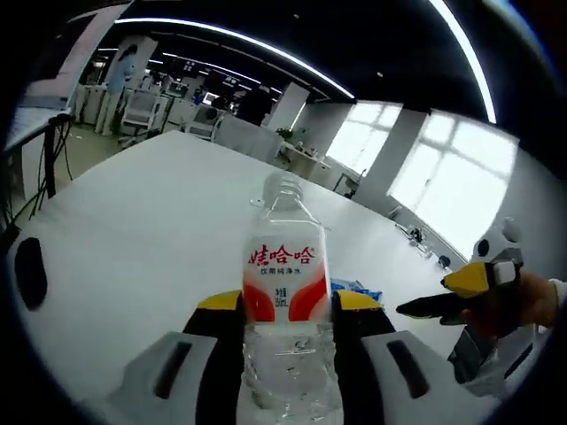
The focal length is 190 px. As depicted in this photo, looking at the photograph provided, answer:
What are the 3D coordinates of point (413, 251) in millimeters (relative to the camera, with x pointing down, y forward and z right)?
(260, 986, 793)

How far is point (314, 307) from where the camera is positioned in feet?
0.265

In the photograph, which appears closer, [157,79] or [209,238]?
[209,238]

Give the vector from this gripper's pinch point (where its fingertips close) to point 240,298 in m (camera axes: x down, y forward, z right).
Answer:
(0.000, -0.028, -0.026)

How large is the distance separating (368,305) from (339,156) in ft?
14.770

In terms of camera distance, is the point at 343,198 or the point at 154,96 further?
the point at 154,96

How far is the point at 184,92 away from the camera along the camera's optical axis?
2.530 meters

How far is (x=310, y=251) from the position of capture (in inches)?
3.72

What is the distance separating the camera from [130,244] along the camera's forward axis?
0.640 ft

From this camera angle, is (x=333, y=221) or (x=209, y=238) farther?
(x=333, y=221)

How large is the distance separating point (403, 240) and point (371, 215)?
0.986 feet

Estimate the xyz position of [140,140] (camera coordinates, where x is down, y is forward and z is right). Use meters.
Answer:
(-1.092, 2.063, -2.322)

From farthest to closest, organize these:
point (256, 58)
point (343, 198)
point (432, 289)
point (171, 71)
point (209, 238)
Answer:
point (256, 58), point (171, 71), point (343, 198), point (432, 289), point (209, 238)

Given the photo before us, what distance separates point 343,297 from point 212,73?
12.038 feet

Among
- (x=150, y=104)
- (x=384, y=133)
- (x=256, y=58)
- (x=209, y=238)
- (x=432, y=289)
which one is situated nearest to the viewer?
(x=209, y=238)

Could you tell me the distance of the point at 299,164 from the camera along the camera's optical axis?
3808 millimetres

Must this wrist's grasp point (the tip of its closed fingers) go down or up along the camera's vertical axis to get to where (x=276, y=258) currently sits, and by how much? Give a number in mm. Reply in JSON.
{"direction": "up", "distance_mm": 26}

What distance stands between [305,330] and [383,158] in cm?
342.0

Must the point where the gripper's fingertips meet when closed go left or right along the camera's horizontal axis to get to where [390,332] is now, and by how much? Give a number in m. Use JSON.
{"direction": "right", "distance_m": 0.046}

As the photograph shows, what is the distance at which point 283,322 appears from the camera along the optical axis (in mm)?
79

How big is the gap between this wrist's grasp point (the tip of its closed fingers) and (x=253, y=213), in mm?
356

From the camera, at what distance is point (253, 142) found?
118.5 centimetres

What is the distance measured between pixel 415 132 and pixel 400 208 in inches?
53.77

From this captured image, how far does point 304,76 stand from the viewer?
4285 mm

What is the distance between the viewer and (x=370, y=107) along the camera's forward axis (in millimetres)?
3630

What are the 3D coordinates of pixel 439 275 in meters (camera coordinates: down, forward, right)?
(0.415, 0.842, 0.954)

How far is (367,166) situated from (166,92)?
4.081 metres
